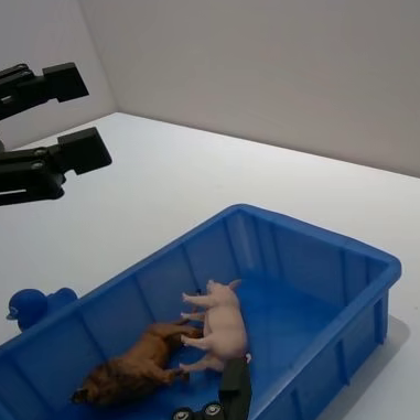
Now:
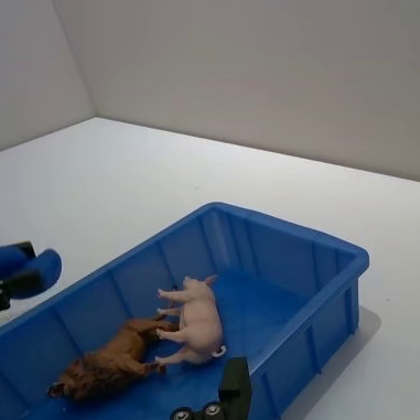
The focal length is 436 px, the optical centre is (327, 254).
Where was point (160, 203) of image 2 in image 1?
[182, 202]
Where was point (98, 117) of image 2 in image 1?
[120, 112]
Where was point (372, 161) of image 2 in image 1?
[398, 162]
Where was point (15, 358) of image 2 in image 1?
[40, 363]
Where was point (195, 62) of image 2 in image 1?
[219, 59]
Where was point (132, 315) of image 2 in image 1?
[156, 320]
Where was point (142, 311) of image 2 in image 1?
[166, 315]
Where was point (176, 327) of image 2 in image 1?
[201, 334]
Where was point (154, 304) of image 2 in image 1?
[178, 309]
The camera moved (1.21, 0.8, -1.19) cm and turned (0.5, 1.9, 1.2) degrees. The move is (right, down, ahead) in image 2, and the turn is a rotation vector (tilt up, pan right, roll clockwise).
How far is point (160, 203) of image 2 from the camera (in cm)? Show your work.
In image 1: (182, 202)
Lens distortion: small
Corrected for the turn = (182, 202) rotated by (-0.5, -1.9, -1.2) degrees = (165, 208)
Disparity in x = 165 - 160 = 5 px, too small to triangulate
Estimated depth ≈ 57.2 cm
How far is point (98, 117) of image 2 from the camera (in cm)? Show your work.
In image 1: (120, 112)
Lens distortion: small
Corrected for the turn = (120, 112) rotated by (-0.5, -1.9, -1.2) degrees = (100, 118)
Disparity in x = 100 - 98 = 2 px, too small to triangulate
Estimated depth ≈ 90.8 cm
